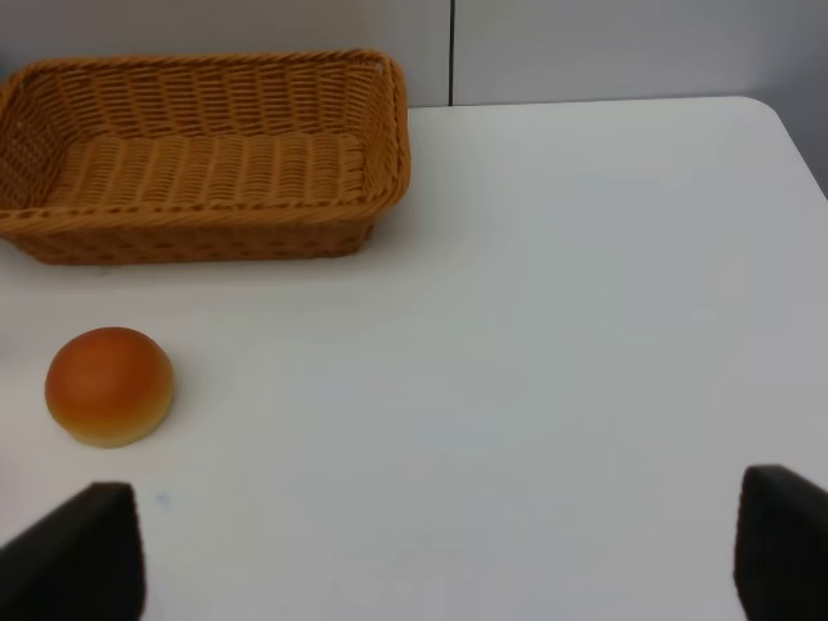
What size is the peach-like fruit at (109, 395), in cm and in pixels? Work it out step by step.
Actual span ≈ 6.6 cm
Opposite edges: (109, 327), (109, 446)
Span in pixels = 446 − 327 = 119 px
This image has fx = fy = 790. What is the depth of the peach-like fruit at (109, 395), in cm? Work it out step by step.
Depth = focal length × actual span / span in pixels = 790 × 6.6 / 119 = 43.8 cm
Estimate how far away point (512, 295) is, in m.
0.529
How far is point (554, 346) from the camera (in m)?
0.499
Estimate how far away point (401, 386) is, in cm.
47.9
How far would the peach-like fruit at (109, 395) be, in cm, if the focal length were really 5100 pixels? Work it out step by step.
Depth = focal length × actual span / span in pixels = 5100 × 6.6 / 119 = 282.9 cm
